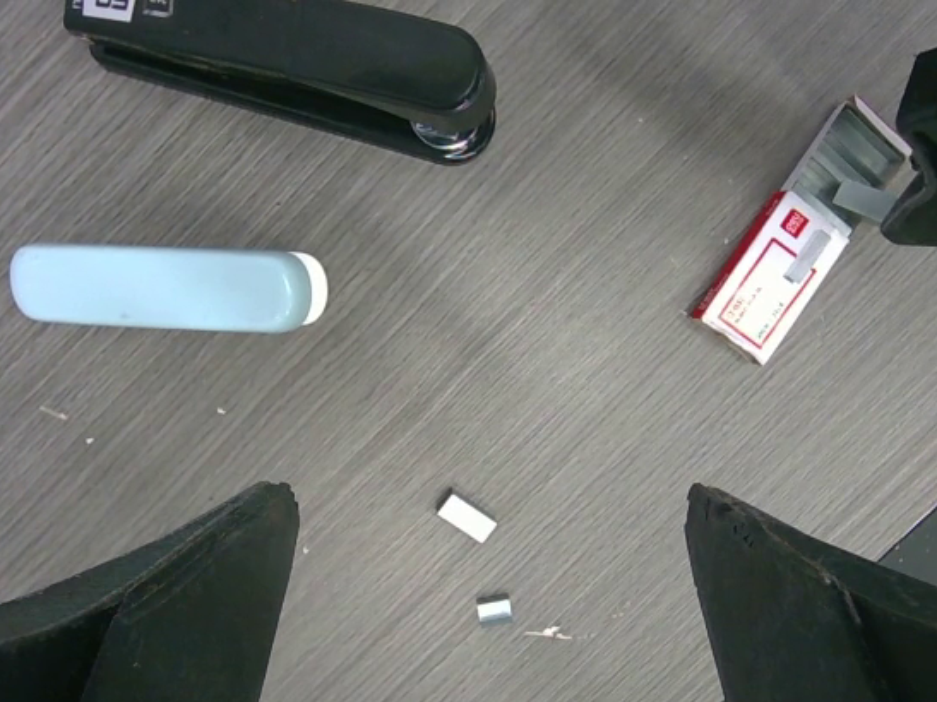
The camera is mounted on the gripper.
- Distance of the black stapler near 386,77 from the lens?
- Around 8.3 inches
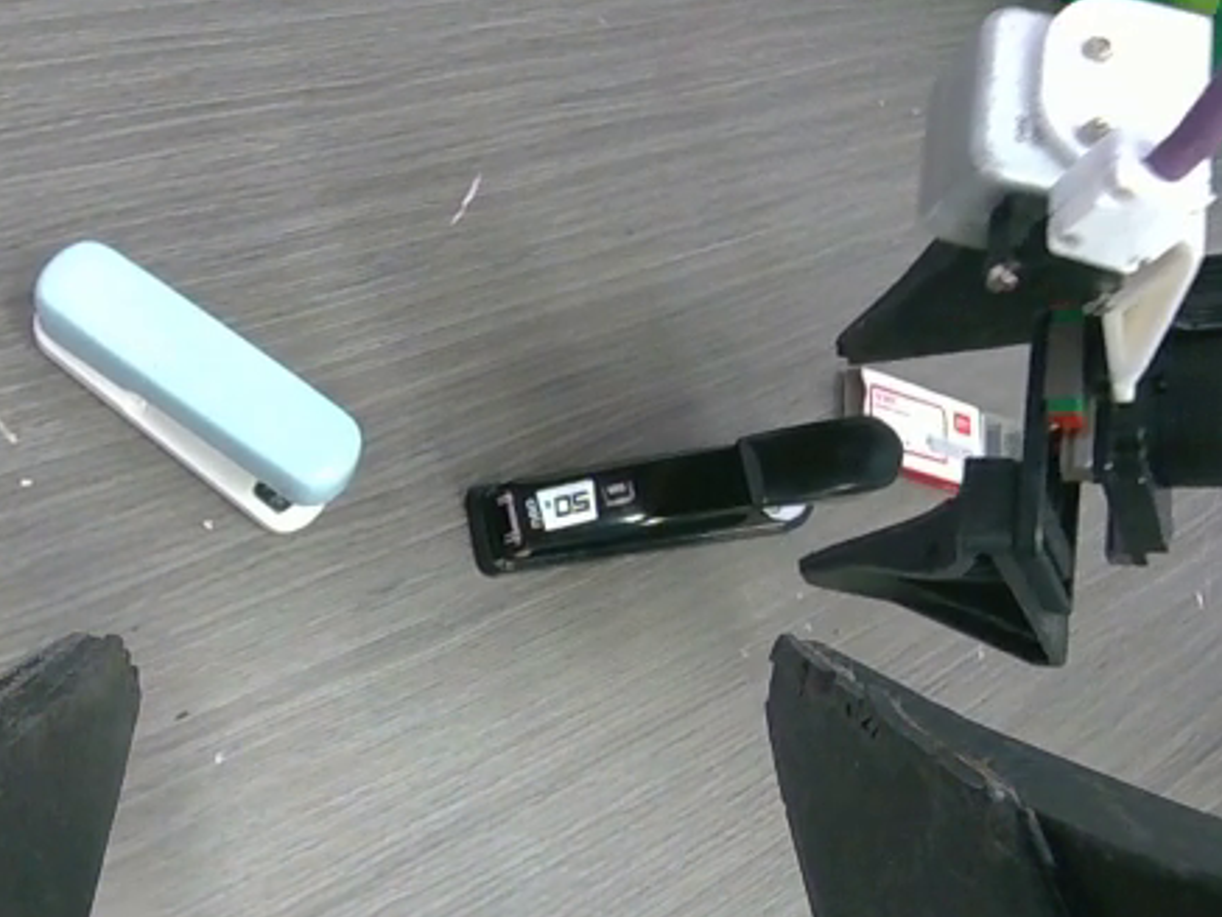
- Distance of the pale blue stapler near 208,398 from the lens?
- Around 12.1 inches
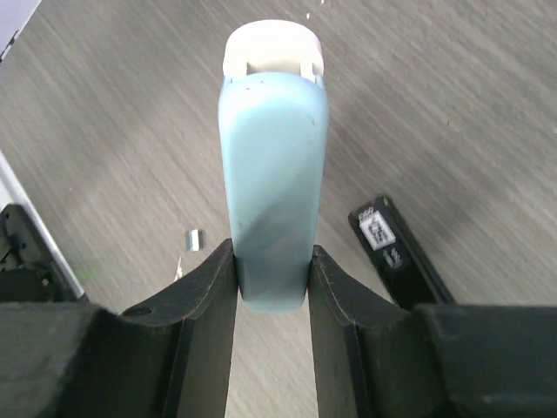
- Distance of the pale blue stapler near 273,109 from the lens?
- Around 3.1 inches
